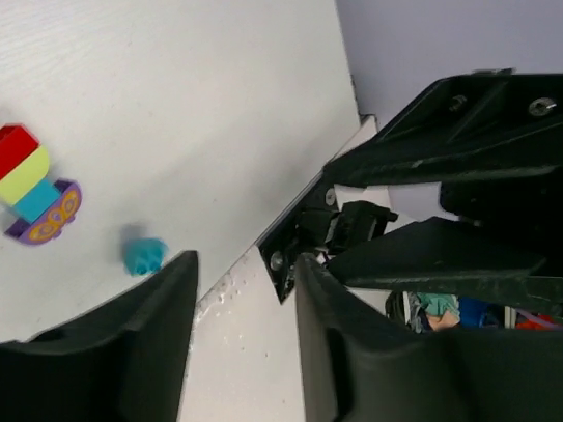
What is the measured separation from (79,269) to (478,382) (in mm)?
388

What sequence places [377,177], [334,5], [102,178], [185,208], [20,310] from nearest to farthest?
[377,177] < [20,310] < [102,178] < [185,208] < [334,5]

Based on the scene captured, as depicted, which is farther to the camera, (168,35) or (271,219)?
(271,219)

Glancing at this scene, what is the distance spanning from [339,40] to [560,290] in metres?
0.619

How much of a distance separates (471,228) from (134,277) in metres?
0.335

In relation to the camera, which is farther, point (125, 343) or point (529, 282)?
point (529, 282)

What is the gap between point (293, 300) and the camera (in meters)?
0.652

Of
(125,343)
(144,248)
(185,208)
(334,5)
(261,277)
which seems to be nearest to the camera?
(125,343)

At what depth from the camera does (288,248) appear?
614mm

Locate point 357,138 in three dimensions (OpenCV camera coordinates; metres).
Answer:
(0.139, -0.134, 0.758)

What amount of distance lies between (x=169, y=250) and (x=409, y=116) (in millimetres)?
348

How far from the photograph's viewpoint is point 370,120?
79.1 cm

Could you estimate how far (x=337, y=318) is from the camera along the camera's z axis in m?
0.085

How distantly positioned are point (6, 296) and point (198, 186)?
0.221 metres

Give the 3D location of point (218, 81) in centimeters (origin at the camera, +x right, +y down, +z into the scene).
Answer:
(-7.5, -15.2, 47.3)

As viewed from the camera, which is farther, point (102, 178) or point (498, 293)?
point (102, 178)

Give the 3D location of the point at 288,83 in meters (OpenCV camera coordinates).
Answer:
(0.010, -0.182, 0.580)

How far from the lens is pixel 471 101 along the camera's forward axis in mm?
160

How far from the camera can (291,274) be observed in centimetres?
62.7

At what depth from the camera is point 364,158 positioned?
128 millimetres

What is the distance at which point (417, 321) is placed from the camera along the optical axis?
8.108ft

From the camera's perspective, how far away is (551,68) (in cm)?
59.4

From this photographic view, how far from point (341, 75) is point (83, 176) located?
0.480 m
